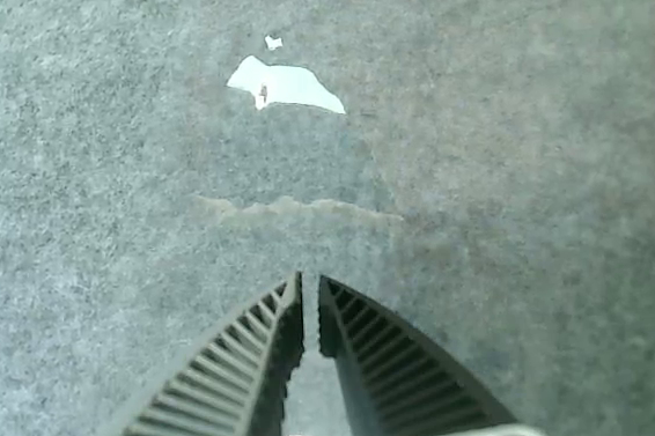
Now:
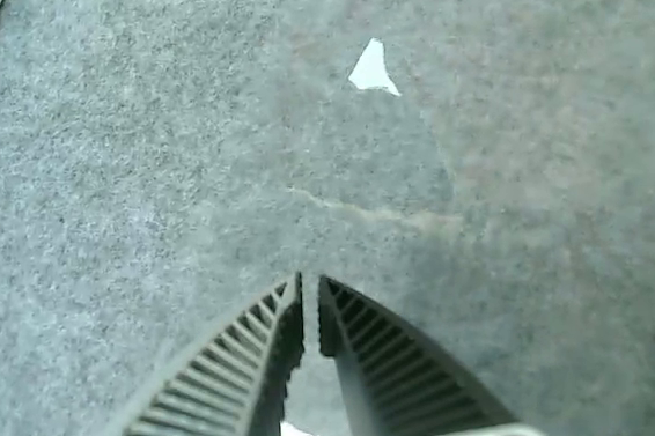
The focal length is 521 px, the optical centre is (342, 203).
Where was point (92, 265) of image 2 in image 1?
[23, 339]
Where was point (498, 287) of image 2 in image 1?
[409, 293]
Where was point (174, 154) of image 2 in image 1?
[89, 215]
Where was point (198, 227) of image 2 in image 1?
[120, 283]
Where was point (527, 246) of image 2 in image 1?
[430, 249]
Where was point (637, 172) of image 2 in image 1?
[519, 161]
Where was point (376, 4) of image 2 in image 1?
[260, 38]
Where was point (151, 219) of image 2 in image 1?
[75, 283]
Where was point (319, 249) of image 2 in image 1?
[239, 285]
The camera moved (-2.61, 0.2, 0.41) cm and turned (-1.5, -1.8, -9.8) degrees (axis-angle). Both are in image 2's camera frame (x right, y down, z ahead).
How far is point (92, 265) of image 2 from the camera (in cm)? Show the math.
Same point in image 1: (23, 339)
Lens distortion: small
Corrected for the turn = (23, 339) rotated by (1.5, 1.8, 9.8) degrees = (30, 269)
Parallax in x = 30 - 92 = -62 px
Pixels from centre = 30 - 342 = -312 px
Depth = (focal length * move right - pixels from centre * move ahead) / parallax = (521 * (-2.61) - (-312) * 0.41) / (-62) = (-1359.81 - (-127.92)) / (-62) = -1231.89 / (-62) = 19.9 cm
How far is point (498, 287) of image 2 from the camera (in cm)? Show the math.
Same point in image 1: (409, 293)
Lens distortion: small
Corrected for the turn = (409, 293) rotated by (1.5, 1.8, 9.8) degrees = (410, 291)
Parallax in x = 410 - 498 = -88 px
Pixels from centre = 410 - 342 = 68 px
Depth = (focal length * move right - pixels from centre * move ahead) / parallax = (521 * (-2.61) - 68 * 0.41) / (-88) = (-1359.81 - 27.88) / (-88) = -1387.69 / (-88) = 15.8 cm
